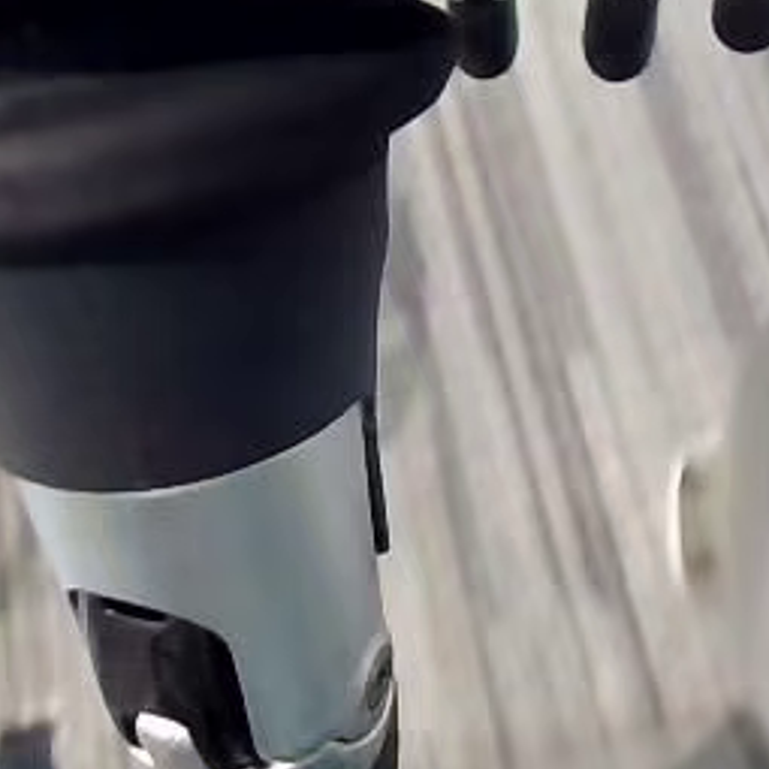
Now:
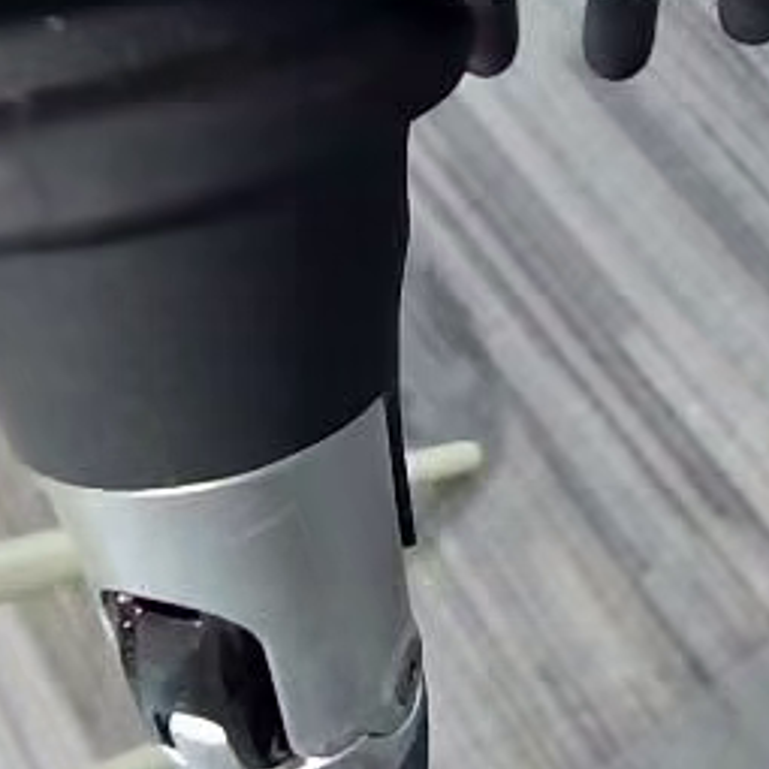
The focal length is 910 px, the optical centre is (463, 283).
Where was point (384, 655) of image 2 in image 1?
on the gripper
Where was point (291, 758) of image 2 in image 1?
on the gripper
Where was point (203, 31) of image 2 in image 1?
on the gripper
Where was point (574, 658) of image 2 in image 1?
hidden
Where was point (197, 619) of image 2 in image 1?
on the gripper
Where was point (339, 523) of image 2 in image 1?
on the gripper
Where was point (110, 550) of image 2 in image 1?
on the gripper
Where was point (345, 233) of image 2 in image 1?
on the gripper
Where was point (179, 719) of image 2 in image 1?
on the gripper
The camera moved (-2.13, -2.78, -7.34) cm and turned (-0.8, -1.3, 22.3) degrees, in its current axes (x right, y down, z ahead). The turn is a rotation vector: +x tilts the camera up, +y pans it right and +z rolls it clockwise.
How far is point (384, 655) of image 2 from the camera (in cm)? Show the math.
Same point in image 1: it moves with the camera, so can't triangulate
Depth ≈ 7.9 cm
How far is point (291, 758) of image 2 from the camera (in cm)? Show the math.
Same point in image 1: it moves with the camera, so can't triangulate
Depth ≈ 7.6 cm
